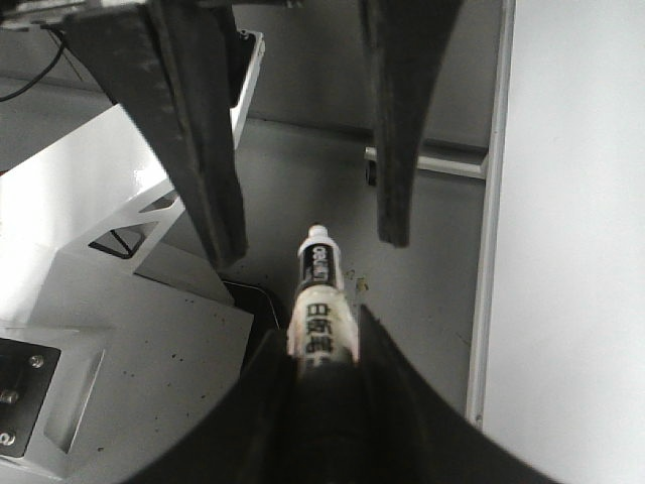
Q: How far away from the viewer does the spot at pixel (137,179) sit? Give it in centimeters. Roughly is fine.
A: ~46 centimeters
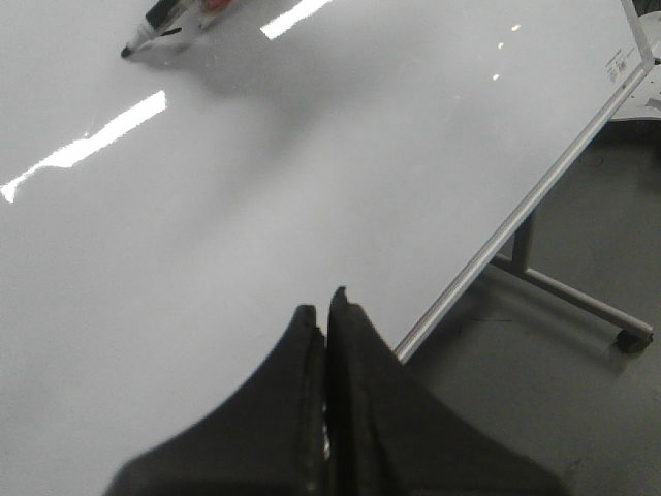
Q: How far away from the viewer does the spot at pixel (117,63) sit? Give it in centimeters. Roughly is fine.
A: ~33 centimeters
